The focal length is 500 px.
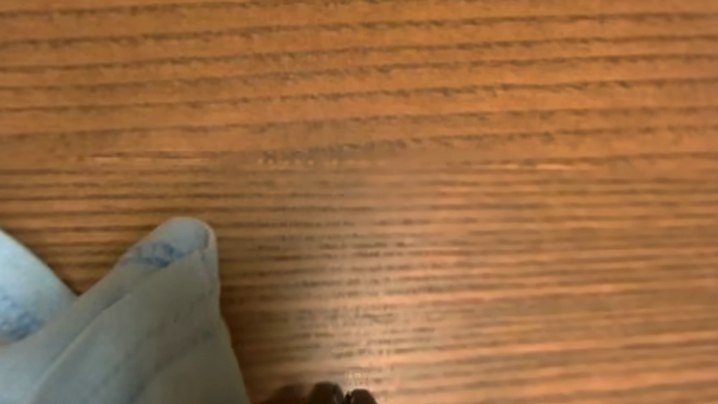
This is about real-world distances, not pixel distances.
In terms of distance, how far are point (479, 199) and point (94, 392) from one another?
0.321ft

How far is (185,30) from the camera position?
127 mm

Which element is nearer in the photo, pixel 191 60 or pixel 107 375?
pixel 107 375

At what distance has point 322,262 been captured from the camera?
116mm

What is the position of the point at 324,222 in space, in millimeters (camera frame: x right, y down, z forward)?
(-8, 5, 119)

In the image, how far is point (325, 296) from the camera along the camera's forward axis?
0.114 metres

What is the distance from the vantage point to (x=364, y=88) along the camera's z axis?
13.1cm

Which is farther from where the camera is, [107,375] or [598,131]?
[598,131]

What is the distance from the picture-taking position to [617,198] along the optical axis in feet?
0.443

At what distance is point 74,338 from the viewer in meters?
0.100

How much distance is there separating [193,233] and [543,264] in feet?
0.278

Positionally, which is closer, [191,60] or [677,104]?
[191,60]

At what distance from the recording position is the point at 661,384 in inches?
4.81

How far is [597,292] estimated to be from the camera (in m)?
0.126

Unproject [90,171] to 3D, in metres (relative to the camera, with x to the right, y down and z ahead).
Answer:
(-0.061, -0.007, 0.113)

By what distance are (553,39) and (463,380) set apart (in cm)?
9.8

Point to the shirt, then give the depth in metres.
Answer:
(34, 386), 0.096 metres
